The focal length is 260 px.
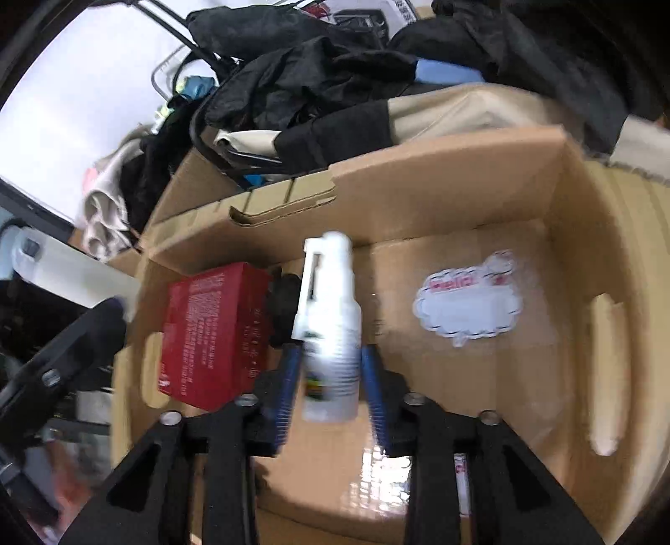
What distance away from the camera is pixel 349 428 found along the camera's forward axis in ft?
0.439

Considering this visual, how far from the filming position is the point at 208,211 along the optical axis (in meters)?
0.295

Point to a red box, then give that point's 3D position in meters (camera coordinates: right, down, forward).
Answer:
[214, 331], at (-0.078, 0.031, 0.159)

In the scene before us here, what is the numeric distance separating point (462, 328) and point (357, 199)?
0.286 ft

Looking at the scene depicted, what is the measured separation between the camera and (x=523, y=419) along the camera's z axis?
0.091 metres

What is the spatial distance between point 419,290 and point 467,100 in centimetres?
17.5

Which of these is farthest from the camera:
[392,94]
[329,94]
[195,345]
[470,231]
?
[392,94]

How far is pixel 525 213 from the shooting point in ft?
0.371

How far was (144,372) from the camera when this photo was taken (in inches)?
6.90

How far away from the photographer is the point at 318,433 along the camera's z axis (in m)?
0.141

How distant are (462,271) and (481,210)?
0.120ft

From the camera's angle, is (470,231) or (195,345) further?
(195,345)

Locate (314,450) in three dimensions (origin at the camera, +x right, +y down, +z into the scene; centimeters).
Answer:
(-1.0, 10.4, 13.7)

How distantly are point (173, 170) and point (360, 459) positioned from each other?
0.566 m

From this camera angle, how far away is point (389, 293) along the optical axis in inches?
5.93

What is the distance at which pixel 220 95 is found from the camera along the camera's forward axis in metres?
0.288

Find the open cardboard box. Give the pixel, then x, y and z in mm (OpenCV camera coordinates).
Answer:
[460, 168], at (59, -53, 98)

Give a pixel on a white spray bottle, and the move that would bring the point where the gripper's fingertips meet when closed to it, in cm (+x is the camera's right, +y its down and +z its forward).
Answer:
[331, 318], offset (-0.1, -2.0, -0.4)

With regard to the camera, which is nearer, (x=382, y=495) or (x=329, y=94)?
(x=382, y=495)

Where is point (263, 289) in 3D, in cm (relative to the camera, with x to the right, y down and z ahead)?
(-4.7, 0.4, 17.6)
